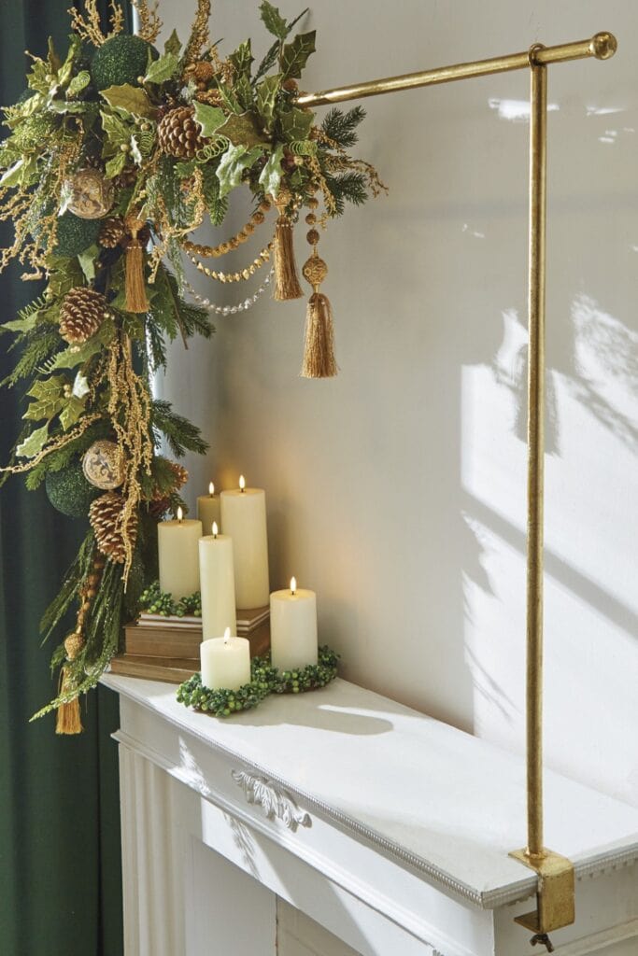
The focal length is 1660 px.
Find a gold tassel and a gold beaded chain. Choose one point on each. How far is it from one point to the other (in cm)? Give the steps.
Gold tassel: at (317, 313), depth ~ 230.1 cm
Gold beaded chain: at (233, 239), depth ~ 238.0 cm
Gap across the image ~ 16.5 cm
Depth gap = 238.0 - 230.1 = 7.9 cm
Straight-line distance = sqrt(gap across the image**2 + depth gap**2) = sqrt(16.5**2 + 7.9**2) = 18.3 cm
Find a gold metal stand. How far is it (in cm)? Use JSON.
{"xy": [537, 220], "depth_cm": 192.4}
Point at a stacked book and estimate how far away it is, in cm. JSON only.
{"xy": [180, 643], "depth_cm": 261.8}
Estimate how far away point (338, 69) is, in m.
2.467
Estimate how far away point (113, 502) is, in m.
2.644
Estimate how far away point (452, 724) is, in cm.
239.5
